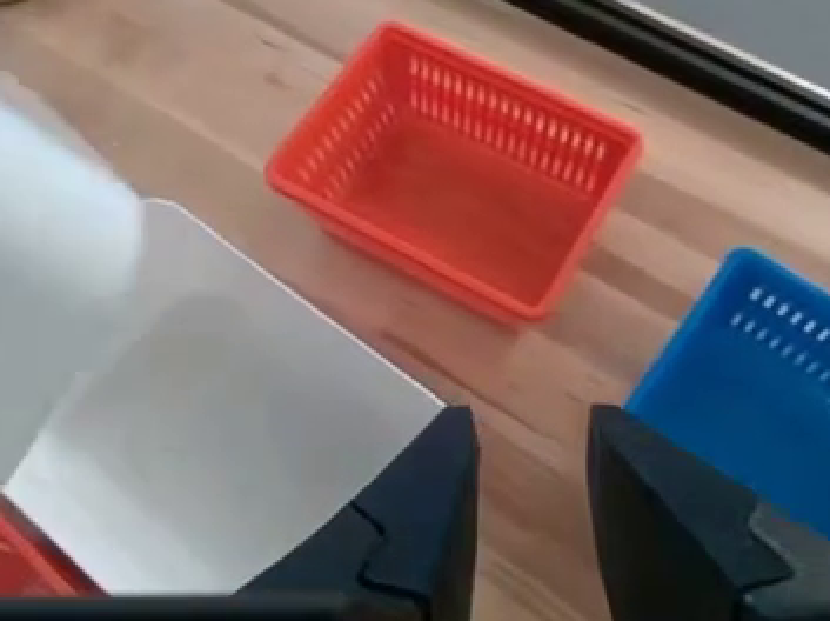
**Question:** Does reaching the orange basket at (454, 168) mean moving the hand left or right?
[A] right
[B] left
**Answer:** [B] left

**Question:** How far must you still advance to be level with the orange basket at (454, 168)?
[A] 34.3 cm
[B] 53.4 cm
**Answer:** [A] 34.3 cm

